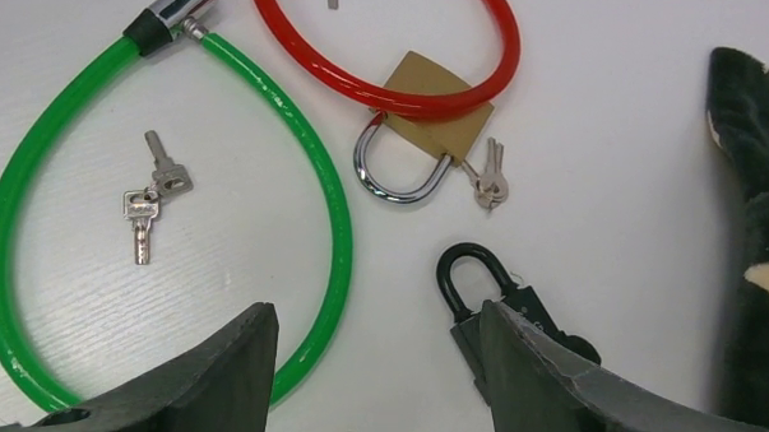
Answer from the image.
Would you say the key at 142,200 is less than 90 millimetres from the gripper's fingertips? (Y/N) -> N
